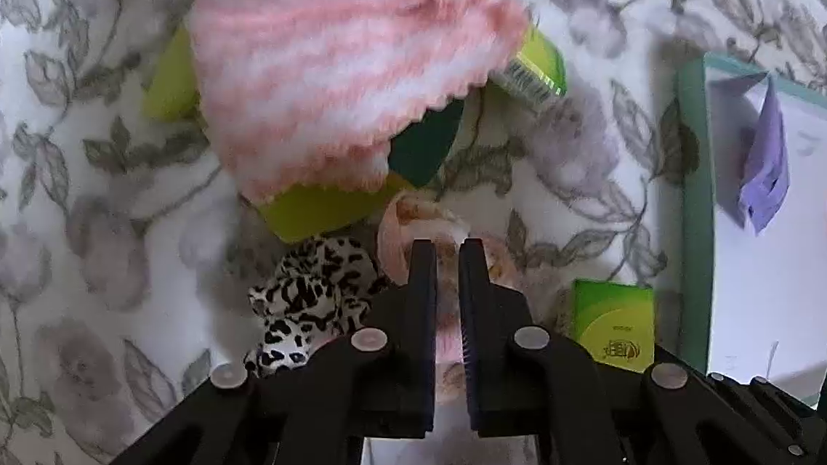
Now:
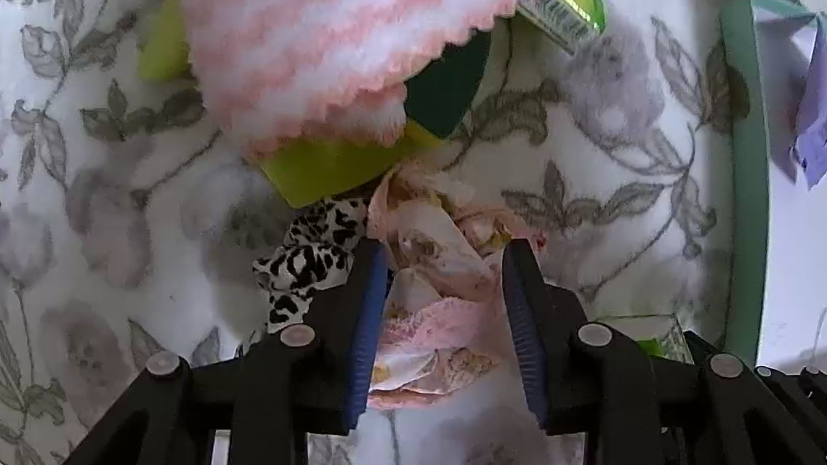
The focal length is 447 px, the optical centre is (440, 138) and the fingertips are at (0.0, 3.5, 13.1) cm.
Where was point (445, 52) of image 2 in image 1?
[426, 116]
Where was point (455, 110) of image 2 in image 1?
[431, 163]
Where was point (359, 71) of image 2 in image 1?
[353, 129]
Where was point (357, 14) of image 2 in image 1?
[352, 79]
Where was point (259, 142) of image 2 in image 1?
[263, 184]
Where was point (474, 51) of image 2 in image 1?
[450, 113]
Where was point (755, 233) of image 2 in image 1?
[702, 275]
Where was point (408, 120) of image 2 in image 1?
[390, 171]
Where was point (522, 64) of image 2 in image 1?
[491, 123]
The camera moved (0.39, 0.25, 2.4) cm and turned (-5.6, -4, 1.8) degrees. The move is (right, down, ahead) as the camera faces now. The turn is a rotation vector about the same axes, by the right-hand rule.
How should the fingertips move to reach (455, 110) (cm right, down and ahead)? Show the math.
In image 1: (431, 163)
Lens distortion: small
Without the rotation = (431, 163) rotated by (5.6, 4, -1.8) degrees = (462, 119)
Disparity in y = 119 - 110 = 9 px, too small to triangulate
Depth by eye ≈ 15.8 cm
Right of the camera = (x - centre x) · depth / focal length = (455 - 440) · 15.8 / 447 = 0.5 cm
Down from the camera = (y - centre y) · depth / focal length = (110 - 138) · 15.8 / 447 = -1.0 cm
From the fingertips = (right, down, depth) - fingertips = (0.5, -1.0, 15.8) - (0.0, 3.5, 13.1) = (0.5, -4.5, 2.7) cm
Between the fingers? no
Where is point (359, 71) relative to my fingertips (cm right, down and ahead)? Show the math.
In image 1: (353, 129)
Lens distortion: small
Without the rotation = (353, 129) rotated by (5.6, 4, -1.8) degrees = (384, 88)
Disparity in x = 384 - 359 = 25 px
Pixels from centre = 384 - 440 = -56 px
Depth = (focal length · move right - pixels from centre · move ahead) / disparity = (447 · 0.39 - (-56) · 2.4) / 25 = (174.33 - (-134.4)) / 25 = 308.73 / 25 = 12.3 cm
Right of the camera = (x - centre x) · depth / focal length = (359 - 440) · 12.3 / 447 = -2.2 cm
Down from the camera = (y - centre y) · depth / focal length = (71 - 138) · 12.3 / 447 = -1.8 cm
From the fingertips = (right, down, depth) - fingertips = (-2.2, -1.8, 12.3) - (0.0, 3.5, 13.1) = (-2.2, -5.3, -0.8) cm
Between the fingers? no
